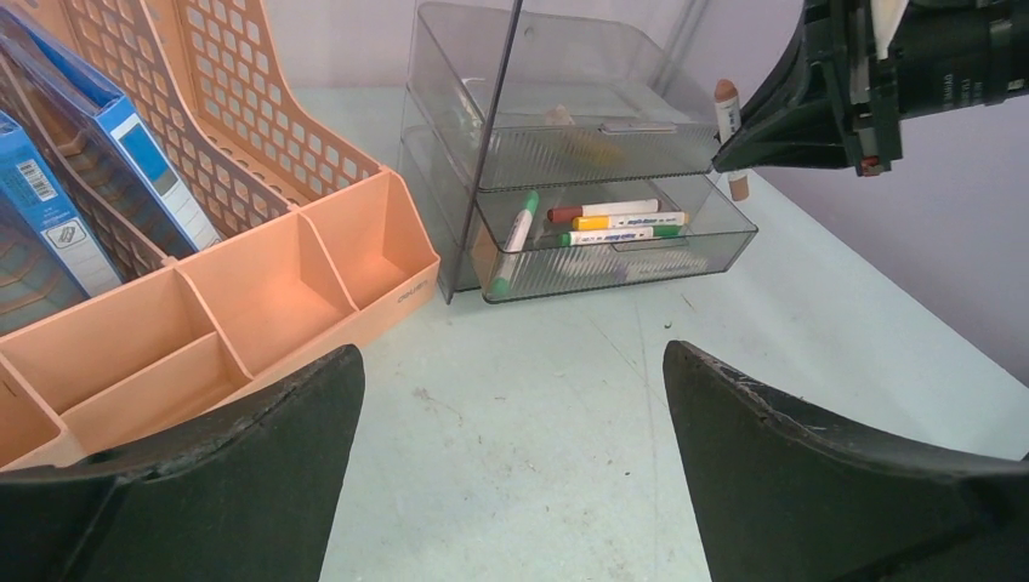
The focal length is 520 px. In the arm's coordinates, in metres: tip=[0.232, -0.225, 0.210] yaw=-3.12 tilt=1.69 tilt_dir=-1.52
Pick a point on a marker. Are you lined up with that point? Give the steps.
Marker: at (659, 218)
Where the gripper would land if it went straight down: below the image
Error right in the image ≈ 0.167 m
Error up in the image ≈ 0.292 m
Image right, in the arm's axes = (cos(yaw), sin(yaw)) = (cos(-3.12), sin(-3.12)) = (-1.000, -0.022)
Image up, in the arm's axes = (-sin(yaw), cos(yaw)) = (0.022, -1.000)
Move = error right × image right + error up × image up = 0.167 × (-1.000, -0.022) + 0.292 × (0.022, -1.000) = (-0.161, -0.296) m
New position = tip + move = (0.232, -0.225) + (-0.161, -0.296) = (0.071, -0.521) m
Distance to move = √((-0.161)² + (-0.296)²) = 0.337 m
Lined up (within 0.02 m)? 0.337 ≥ 0.02, so no
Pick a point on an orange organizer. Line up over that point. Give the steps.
Orange organizer: at (319, 269)
Where the gripper would land if it went straight down: below the image
Error right in the image ≈ -0.098 m
Error up in the image ≈ 0.169 m
Image right, in the arm's axes = (cos(yaw), sin(yaw)) = (cos(-3.12), sin(-3.12)) = (-1.000, -0.022)
Image up, in the arm's axes = (-sin(yaw), cos(yaw)) = (0.022, -1.000)
Move = error right × image right + error up × image up = -0.098 × (-1.000, -0.022) + 0.169 × (0.022, -1.000) = (0.102, -0.167) m
New position = tip + move = (0.232, -0.225) + (0.102, -0.167) = (0.334, -0.392) m
Distance to move = √(0.102² + (-0.167)²) = 0.196 m
Lined up before the move (within 0.02 m)? 0.196 ≥ 0.02, so no
